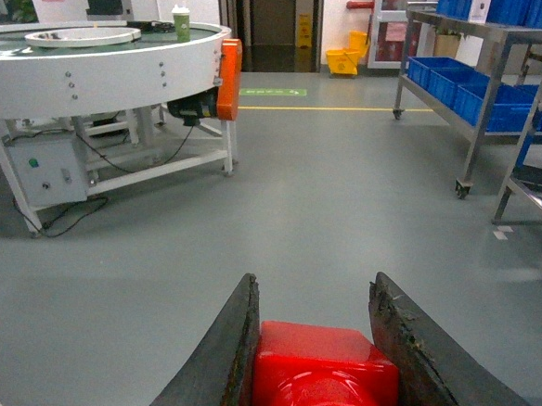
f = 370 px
[request] What is the depth value of the red block at (x=322, y=377)? I need it in centimetres. Leave out the unit.
[reply] 7
[request] How much farther away does pixel (x=500, y=20) sit than pixel (x=448, y=365)? I need it in centimetres. Leave out the unit.
[reply] 214
[request] Which is closer to where the photo was taken from, pixel (x=508, y=13) or pixel (x=431, y=328)?
[reply] pixel (x=431, y=328)
[request] Can you measure the red block at (x=322, y=377) to pixel (x=476, y=386)? I need it in centimetres. Leave out the unit.
[reply] 3
[request] What's the z-distance of pixel (x=342, y=341) from the camera? I need it in centimetres. Leave out the unit.
[reply] 8
[request] depth of pixel (x=179, y=106)
I need it in centimetres. Leave out the unit.
[reply] 211
